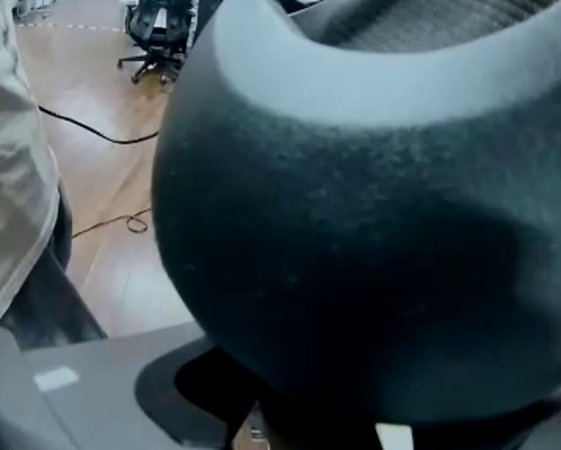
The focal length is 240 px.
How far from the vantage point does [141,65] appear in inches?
79.96

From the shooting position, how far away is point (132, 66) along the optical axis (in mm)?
2001

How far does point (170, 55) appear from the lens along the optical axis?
80.05 inches

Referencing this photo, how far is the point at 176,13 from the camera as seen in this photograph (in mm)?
1576

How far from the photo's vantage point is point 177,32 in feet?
5.74
